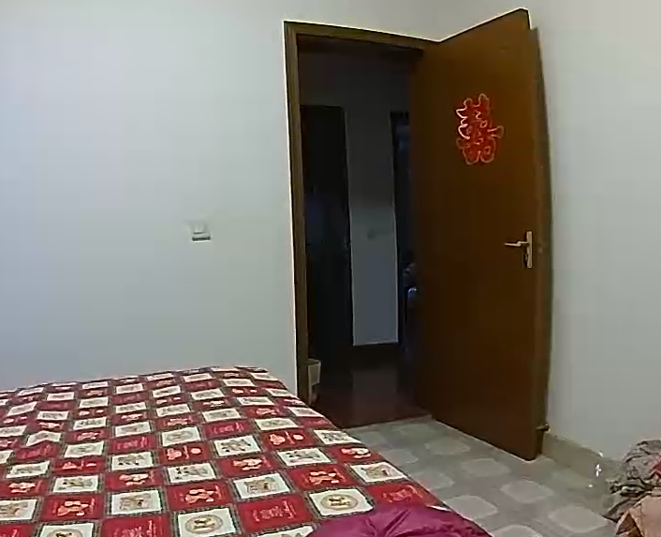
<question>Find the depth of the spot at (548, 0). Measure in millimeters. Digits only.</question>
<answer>2185</answer>
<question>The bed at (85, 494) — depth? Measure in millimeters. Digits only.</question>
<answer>778</answer>
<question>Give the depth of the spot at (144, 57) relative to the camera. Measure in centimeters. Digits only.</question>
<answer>232.2</answer>
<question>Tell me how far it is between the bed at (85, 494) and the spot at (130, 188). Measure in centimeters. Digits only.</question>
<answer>172.3</answer>
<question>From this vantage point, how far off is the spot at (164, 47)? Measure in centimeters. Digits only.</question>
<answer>235.9</answer>
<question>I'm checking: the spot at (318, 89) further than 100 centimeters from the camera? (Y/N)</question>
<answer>Y.</answer>
